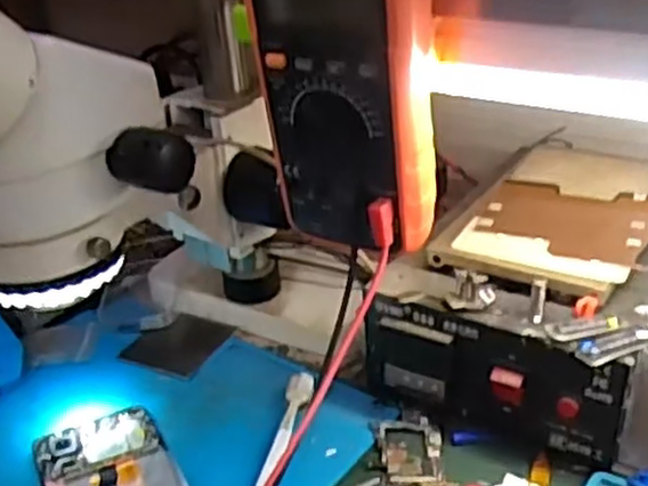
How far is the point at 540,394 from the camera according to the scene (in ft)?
1.513

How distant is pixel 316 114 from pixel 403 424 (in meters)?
0.208

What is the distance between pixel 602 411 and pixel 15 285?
325mm

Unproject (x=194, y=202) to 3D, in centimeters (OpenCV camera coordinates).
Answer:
(-8.0, -2.5, 51.5)

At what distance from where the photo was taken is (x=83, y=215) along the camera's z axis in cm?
42.9

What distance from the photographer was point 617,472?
45.5cm

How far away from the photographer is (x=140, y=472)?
485 mm

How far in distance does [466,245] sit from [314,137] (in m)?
0.131

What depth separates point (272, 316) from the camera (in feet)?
1.999

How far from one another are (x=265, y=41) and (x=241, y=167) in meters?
0.139

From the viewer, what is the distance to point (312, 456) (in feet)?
1.605

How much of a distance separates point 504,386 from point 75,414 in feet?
0.908

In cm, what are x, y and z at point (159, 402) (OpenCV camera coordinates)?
(-11.0, 10.6, 54.7)

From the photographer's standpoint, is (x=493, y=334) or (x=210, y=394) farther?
(x=210, y=394)

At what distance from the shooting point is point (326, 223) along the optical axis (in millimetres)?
449

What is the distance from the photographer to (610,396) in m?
0.436

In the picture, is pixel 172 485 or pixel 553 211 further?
pixel 553 211

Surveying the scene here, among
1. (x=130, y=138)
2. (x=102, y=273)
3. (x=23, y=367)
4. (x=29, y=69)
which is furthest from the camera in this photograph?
(x=23, y=367)

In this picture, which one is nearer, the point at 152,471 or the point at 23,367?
the point at 152,471

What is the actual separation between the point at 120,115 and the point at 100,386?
22.5cm

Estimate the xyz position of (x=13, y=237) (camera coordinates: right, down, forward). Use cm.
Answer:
(-15.7, -0.2, 42.2)

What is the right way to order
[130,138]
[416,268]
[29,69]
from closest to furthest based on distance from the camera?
1. [29,69]
2. [130,138]
3. [416,268]

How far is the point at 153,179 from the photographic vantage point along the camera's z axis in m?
0.422
